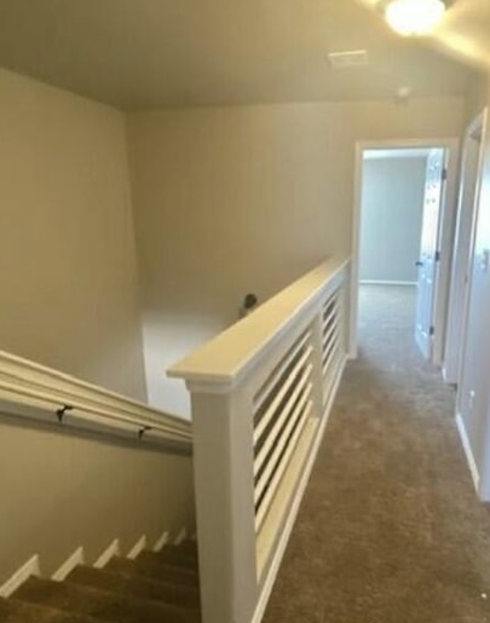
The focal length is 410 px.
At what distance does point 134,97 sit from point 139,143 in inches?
22.9

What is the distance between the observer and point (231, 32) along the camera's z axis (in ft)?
7.31

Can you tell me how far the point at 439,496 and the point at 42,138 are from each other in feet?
11.9

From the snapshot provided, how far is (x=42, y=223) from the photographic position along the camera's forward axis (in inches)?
132

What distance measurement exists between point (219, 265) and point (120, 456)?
2267 millimetres

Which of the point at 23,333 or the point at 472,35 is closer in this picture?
the point at 472,35

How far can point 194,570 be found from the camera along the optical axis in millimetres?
2348

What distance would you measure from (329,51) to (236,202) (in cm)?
181

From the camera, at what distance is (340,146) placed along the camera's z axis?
142 inches

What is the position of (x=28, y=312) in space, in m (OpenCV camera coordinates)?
(-1.58, -0.01, 3.32)

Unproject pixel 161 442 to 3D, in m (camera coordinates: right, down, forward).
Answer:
(-0.43, 0.71, 2.39)

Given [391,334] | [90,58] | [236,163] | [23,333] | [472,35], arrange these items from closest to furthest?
[472,35], [90,58], [23,333], [236,163], [391,334]

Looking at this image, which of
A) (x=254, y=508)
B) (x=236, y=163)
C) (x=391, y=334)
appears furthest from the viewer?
(x=391, y=334)

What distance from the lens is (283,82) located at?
3.08 metres

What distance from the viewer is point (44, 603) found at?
68.8 inches

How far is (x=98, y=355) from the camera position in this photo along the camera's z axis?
161 inches

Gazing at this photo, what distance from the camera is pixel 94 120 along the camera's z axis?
377 cm

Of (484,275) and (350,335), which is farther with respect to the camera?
(350,335)

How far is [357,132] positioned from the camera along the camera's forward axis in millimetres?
3537

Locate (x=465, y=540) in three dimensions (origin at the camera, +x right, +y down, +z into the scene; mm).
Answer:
(1024, 1050, 1825)

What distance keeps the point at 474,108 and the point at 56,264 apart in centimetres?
345

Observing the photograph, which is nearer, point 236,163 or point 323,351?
point 323,351

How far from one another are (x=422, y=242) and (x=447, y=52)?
2.13 meters
